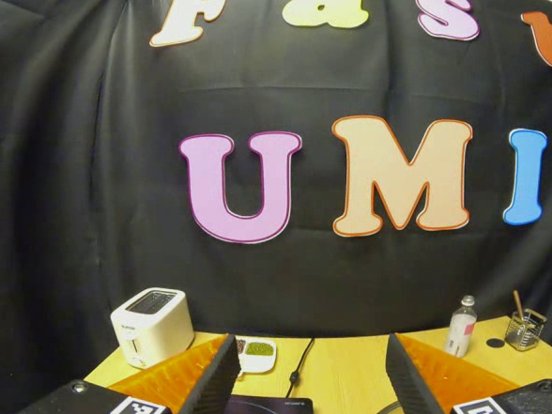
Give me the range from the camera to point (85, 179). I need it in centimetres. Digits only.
75.0

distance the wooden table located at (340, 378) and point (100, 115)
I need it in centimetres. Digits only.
99.8

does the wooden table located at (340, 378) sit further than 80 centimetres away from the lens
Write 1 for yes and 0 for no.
0

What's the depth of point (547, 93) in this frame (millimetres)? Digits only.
541

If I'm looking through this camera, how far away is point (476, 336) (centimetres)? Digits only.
62.6

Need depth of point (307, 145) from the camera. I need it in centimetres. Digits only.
67.4

